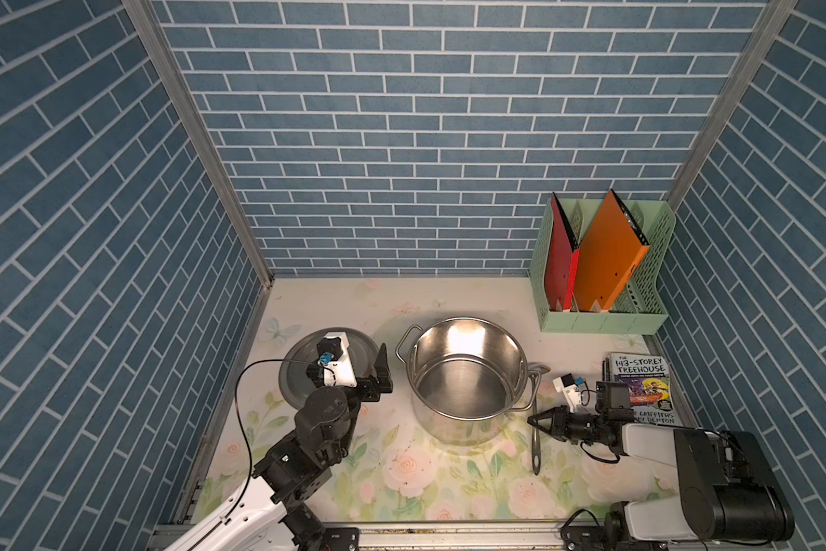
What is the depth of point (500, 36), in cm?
76.1
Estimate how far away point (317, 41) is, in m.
0.77
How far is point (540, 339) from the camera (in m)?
1.08
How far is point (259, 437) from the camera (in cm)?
89.3
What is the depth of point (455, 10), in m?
0.73
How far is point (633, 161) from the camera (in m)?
0.97
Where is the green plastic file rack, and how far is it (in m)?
(639, 306), 1.152 m
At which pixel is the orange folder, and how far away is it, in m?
(604, 252), 1.039 m
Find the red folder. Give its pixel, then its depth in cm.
(564, 243), 88.8 cm
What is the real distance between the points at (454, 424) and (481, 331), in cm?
21.8
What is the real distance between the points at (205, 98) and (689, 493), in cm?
114.1
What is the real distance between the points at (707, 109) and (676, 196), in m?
0.21
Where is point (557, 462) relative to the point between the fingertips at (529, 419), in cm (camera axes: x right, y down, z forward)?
5.6, 8.8, -3.0
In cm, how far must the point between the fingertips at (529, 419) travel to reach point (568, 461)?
12.3
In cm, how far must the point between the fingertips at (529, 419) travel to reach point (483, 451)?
13.0
